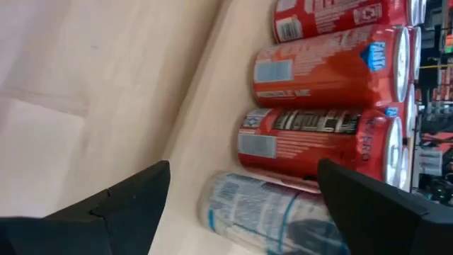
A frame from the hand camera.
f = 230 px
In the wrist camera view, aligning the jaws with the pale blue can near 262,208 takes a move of 1 inch right and 2 inches down.
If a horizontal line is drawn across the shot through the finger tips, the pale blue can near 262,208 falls below it.
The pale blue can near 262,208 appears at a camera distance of 6 inches.
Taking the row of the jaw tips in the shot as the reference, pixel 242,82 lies above it.
